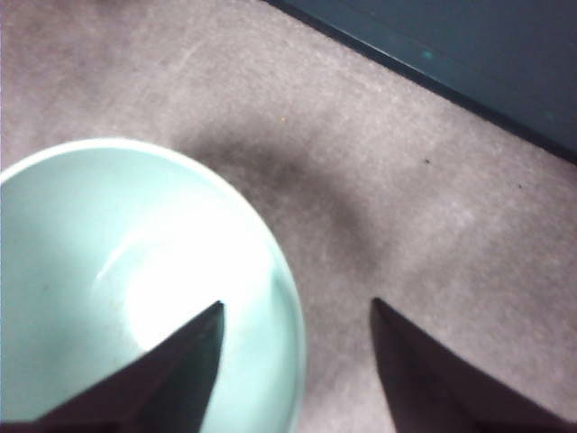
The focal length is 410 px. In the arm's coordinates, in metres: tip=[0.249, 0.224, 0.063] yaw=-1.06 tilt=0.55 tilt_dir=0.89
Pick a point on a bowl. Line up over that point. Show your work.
Bowl: at (124, 236)
Spot straight below the gripper: (298, 312)
Gap right in the image ≈ -0.076 m
Gap up in the image ≈ 0.026 m
Image right, in the arm's axes = (cos(yaw), sin(yaw)) = (cos(-1.06), sin(-1.06)) = (0.489, -0.872)
Image up, in the arm's axes = (-sin(yaw), cos(yaw)) = (0.872, 0.489)
Move = gap right × image right + gap up × image up = -0.076 × (0.489, -0.872) + 0.026 × (0.872, 0.489) = (-0.014, 0.079) m
New position = tip + move = (0.249, 0.224) + (-0.014, 0.079) = (0.235, 0.303) m
Distance to move = √((-0.014)² + 0.079²) = 0.080 m
Lined up already (within 0.02 m)? 0.080 ≥ 0.02, so no
